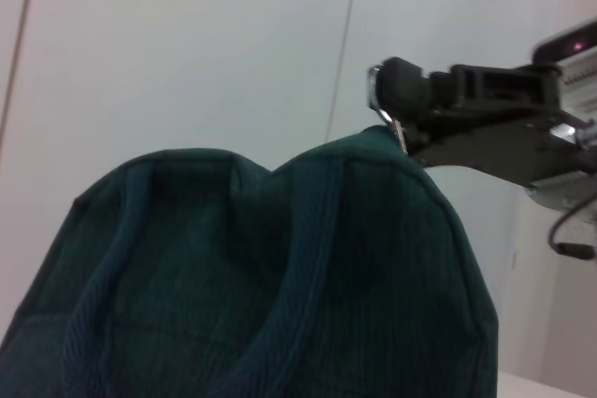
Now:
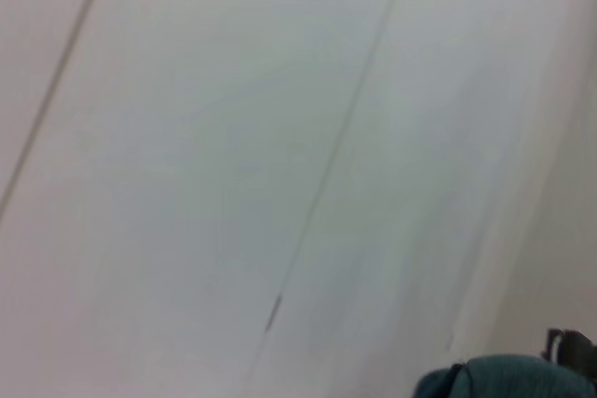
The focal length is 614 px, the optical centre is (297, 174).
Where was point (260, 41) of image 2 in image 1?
out of view
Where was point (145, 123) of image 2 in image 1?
[125, 68]
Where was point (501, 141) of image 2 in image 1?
[527, 36]
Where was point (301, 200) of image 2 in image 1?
[314, 126]
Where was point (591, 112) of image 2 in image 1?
out of view
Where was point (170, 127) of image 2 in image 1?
[152, 69]
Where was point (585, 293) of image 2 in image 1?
out of view
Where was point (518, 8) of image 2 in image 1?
out of view
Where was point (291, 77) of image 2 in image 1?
out of view
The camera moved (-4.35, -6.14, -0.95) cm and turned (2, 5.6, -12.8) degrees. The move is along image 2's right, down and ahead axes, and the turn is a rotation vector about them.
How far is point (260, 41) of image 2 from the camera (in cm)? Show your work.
Same point in image 1: out of view, so can't triangulate
Depth by eye ~ 57.0 cm
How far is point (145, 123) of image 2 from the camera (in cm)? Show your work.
Same point in image 1: (125, 68)
Lens distortion: small
Without the rotation = (125, 68) rotated by (-2, -5.6, 12.8) degrees = (87, 44)
Shift in y = 44 - 123 = -79 px
Pixels from centre = 44 - 174 = -130 px
Depth = (focal length * move down - pixels from centre * move ahead) / shift = (614 * (-6.14) - (-130) * (-0.95)) / (-79) = (-3769.96 - 123.5) / (-79) = -3893.46 / (-79) = 49.3 cm
